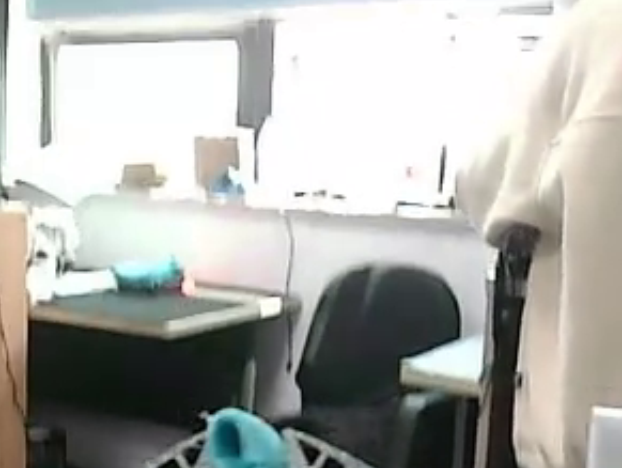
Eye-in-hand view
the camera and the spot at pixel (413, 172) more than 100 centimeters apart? Yep.
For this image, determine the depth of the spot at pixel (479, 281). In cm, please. ~228.6 centimeters.
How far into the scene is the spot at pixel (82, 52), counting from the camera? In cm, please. ~302.7 centimeters.
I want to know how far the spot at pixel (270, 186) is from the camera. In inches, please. ~105.4 inches.
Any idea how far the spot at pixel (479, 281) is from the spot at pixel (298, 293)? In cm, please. ~49.9 centimeters.
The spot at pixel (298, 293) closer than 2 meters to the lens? Nope.
